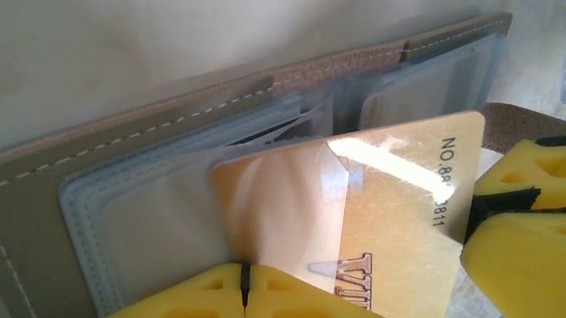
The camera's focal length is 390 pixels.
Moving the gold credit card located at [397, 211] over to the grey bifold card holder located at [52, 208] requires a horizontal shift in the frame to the left.
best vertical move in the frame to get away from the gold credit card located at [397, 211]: down
